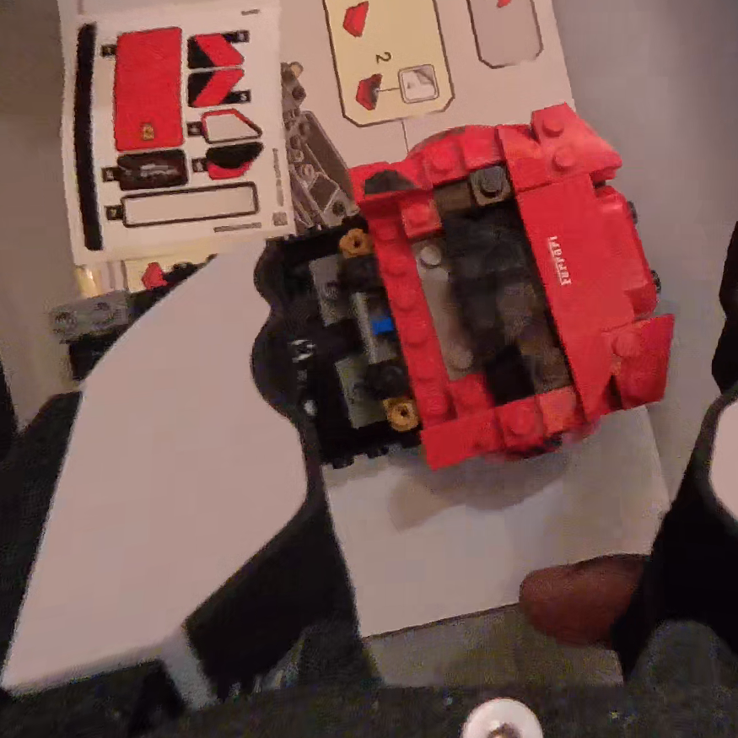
farther from viewpoint the spot at x=262, y=547 vs the spot at x=272, y=252: The spot at x=272, y=252
depth to the spot at x=449, y=348: 146 mm
the spot at x=266, y=137 depth estimate: 173 mm
